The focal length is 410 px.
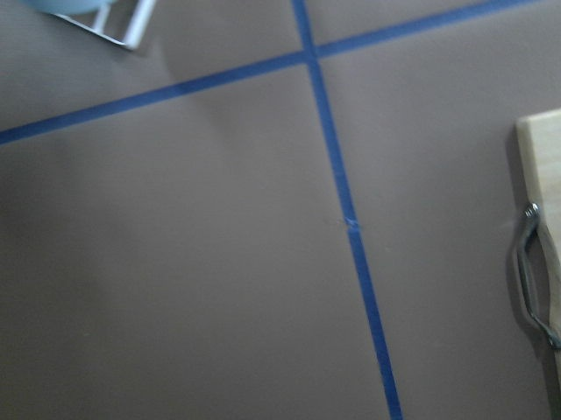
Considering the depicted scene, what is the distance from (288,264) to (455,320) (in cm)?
14.0

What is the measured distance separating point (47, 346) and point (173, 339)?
108 millimetres

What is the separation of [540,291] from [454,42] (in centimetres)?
20.5

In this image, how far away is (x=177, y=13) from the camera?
0.312 meters

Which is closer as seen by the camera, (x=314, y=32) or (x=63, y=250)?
(x=314, y=32)

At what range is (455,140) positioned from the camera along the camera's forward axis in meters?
0.313

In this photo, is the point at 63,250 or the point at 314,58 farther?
the point at 63,250

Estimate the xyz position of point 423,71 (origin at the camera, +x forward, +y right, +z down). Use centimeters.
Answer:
(30.9, 10.8, -10.7)

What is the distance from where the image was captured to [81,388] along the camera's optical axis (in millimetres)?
345

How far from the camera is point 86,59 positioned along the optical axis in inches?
12.52

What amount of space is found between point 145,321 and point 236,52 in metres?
0.228

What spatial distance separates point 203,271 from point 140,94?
0.487 ft

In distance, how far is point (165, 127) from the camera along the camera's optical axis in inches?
12.63

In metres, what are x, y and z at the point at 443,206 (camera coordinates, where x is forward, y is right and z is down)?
(0.318, 0.126, -0.005)

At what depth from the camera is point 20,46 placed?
12.55 inches

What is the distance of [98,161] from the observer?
32.6 centimetres

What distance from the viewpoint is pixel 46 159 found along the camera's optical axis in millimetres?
327

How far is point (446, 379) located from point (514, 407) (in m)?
0.061

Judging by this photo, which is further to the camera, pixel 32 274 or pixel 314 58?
pixel 32 274

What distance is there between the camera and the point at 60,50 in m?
0.318

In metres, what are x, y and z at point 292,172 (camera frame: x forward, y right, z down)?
(0.320, 0.009, -0.031)
